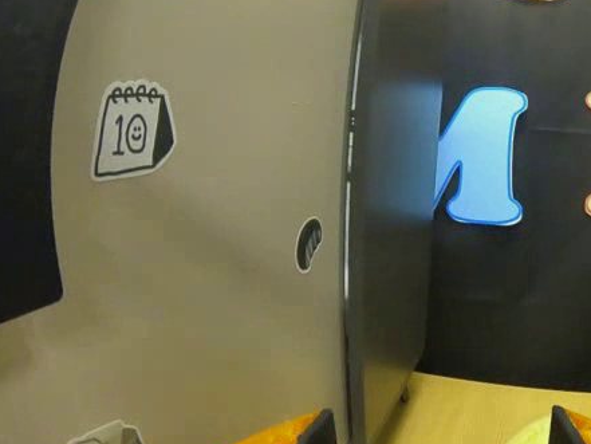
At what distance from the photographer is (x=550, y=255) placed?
27.78 inches

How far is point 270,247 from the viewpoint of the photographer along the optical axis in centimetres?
28.0

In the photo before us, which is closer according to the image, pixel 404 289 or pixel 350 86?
pixel 350 86

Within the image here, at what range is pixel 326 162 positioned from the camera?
12.96 inches

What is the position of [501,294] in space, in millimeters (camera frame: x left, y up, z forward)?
(-403, -165, 760)

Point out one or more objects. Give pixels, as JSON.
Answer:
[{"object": "long black handle", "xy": [14, 109]}, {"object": "door", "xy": [201, 217]}]

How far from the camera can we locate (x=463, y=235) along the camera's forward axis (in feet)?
2.56

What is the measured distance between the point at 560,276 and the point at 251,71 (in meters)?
0.74

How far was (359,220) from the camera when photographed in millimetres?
360

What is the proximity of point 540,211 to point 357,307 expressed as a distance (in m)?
0.54

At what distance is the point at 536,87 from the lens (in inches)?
27.01

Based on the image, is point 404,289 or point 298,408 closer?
point 298,408

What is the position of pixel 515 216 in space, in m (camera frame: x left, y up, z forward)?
(-0.412, 0.014, 0.729)

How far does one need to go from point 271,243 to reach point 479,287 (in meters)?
0.64

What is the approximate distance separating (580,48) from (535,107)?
0.18 metres

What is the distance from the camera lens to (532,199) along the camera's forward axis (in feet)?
2.33

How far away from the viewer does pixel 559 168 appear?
68.1cm

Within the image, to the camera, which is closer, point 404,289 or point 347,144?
point 347,144
